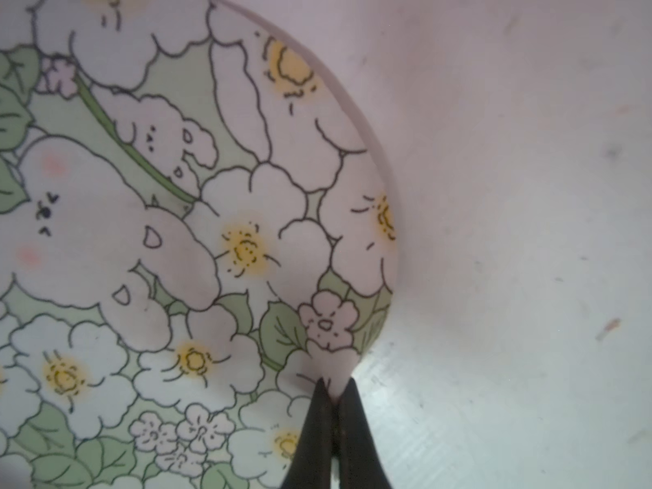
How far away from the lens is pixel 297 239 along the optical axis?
91 mm

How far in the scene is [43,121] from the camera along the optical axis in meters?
0.084

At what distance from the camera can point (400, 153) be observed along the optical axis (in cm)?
8.8

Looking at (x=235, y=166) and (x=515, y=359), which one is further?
(x=515, y=359)

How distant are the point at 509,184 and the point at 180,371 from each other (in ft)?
0.437

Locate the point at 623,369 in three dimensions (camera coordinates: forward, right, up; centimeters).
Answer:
(10.8, 11.9, -4.7)

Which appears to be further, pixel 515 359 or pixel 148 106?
pixel 515 359

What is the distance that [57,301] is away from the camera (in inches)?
3.89

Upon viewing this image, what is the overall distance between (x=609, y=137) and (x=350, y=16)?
91 millimetres

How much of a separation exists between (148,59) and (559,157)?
0.430ft

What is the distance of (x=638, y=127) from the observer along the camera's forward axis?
3.43 inches

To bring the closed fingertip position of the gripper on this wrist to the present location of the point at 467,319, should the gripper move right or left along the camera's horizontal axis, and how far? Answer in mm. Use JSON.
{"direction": "right", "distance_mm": 52}

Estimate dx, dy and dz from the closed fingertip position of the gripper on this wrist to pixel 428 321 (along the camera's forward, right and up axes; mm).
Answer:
(6, 37, 22)

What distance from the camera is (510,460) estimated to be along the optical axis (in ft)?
0.386

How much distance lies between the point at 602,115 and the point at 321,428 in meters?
0.124

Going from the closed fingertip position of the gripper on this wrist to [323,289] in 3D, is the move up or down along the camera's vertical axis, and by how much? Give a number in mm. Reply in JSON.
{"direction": "up", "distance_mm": 35}

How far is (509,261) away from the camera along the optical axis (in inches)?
3.81

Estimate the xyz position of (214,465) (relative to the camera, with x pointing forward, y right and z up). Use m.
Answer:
(0.114, -0.046, -0.085)

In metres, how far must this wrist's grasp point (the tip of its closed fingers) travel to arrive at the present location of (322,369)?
0.008

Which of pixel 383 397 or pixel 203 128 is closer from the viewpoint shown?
pixel 203 128

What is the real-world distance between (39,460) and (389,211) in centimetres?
16.9

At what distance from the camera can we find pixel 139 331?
0.101m

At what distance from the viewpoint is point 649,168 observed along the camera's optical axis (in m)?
0.090

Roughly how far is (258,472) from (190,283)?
0.079m

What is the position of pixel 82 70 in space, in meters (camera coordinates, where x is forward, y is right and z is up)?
(0.081, -0.072, 0.048)
